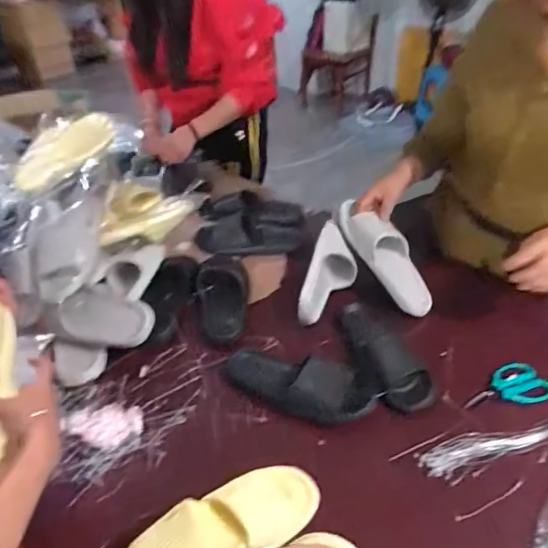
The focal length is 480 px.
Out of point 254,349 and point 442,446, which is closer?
point 442,446

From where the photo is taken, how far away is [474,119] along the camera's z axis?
0.895m

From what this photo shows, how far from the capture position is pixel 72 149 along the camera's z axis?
1055 mm

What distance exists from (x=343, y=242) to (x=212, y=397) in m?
0.415

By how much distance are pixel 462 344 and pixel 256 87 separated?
0.953 m

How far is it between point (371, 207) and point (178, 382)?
1.781 ft

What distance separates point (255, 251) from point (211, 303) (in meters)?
0.204

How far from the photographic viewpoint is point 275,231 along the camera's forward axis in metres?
1.197

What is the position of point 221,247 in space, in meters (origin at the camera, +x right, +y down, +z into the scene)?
(-0.125, -0.062, 1.148)

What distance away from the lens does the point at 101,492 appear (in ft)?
2.288

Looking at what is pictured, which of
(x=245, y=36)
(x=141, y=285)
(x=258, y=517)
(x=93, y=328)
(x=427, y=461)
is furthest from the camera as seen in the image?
(x=245, y=36)

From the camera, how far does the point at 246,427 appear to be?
2.603 ft

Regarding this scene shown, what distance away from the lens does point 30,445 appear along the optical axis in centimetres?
51.8

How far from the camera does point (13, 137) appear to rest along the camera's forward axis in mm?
2278

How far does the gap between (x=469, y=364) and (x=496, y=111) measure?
0.505 m

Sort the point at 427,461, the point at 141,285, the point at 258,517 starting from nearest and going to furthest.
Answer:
1. the point at 258,517
2. the point at 427,461
3. the point at 141,285

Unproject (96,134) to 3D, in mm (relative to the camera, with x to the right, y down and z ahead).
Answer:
(-389, -305, 1057)

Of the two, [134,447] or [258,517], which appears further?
[134,447]

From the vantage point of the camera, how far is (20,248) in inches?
34.92

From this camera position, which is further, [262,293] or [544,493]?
[262,293]

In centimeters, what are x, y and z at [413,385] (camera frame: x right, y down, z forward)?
(23.2, 18.7, 80.6)

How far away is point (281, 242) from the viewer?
3.828 ft

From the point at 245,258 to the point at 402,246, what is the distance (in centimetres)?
36.8
